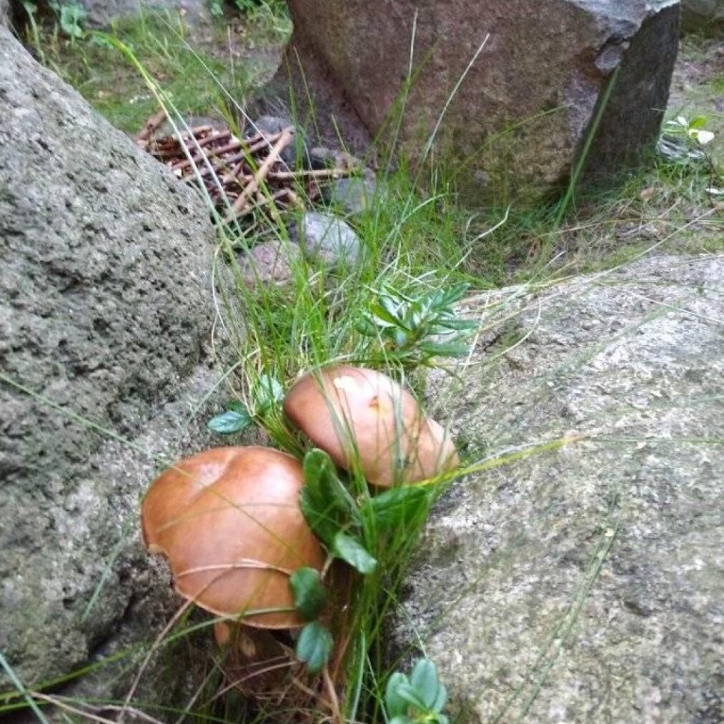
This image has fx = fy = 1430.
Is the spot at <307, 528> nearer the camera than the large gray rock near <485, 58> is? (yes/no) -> yes
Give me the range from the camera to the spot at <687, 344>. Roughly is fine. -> 1.6 metres
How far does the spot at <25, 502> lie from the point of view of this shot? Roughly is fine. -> 1.5 metres
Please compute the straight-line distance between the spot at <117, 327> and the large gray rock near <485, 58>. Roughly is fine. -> 0.9 metres
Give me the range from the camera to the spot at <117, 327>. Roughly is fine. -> 1.5 metres
